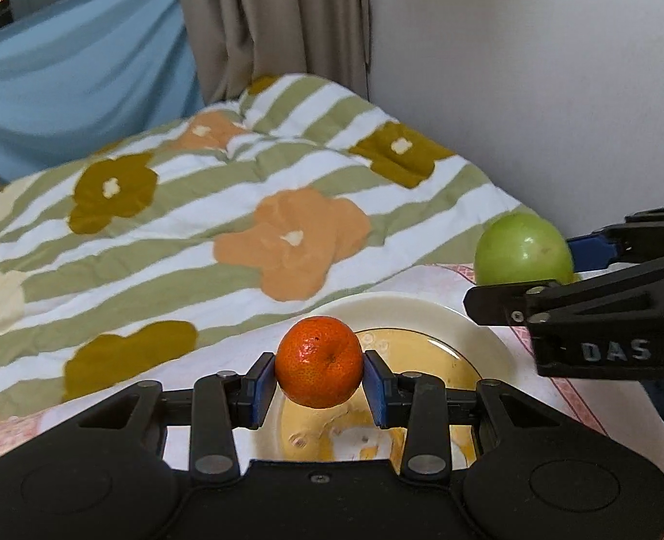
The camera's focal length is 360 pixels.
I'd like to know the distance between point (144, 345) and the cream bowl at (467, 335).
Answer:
around 18.2 in
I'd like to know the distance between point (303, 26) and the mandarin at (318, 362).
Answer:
around 49.8 in
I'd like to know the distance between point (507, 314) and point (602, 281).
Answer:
around 1.8 in
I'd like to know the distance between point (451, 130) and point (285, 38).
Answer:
around 23.8 in
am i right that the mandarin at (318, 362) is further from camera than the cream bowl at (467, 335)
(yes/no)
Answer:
no
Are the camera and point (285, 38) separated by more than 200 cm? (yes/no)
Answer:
no
